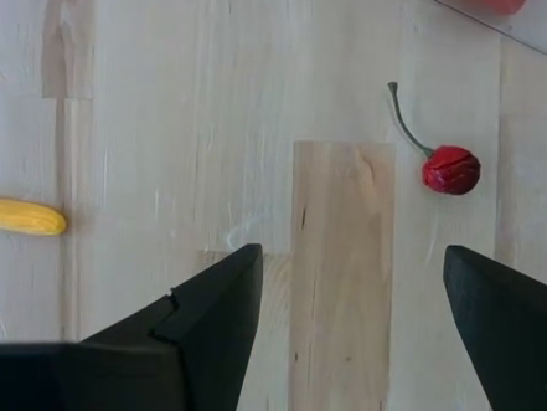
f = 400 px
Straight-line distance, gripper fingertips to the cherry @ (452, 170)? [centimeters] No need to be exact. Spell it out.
Seven centimetres
